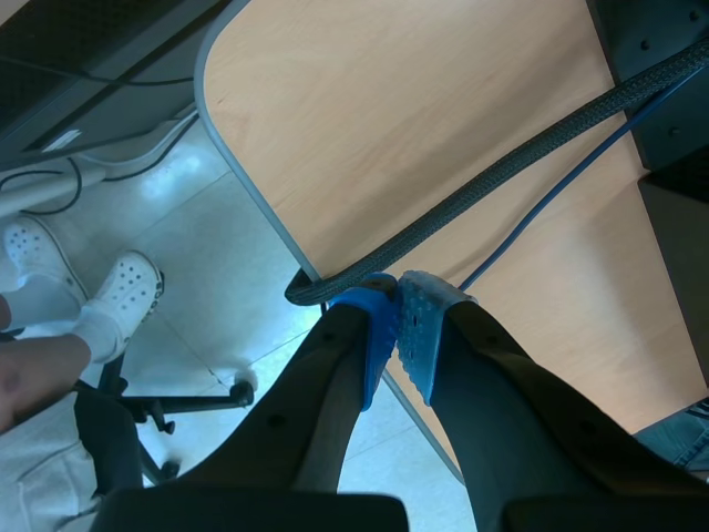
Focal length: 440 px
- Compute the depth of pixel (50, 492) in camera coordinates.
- 59.8cm from the camera.
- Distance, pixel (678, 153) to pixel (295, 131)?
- ~25.8cm
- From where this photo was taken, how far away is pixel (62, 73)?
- It's roughly 41.0cm from the lens.
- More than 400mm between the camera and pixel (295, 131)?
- No
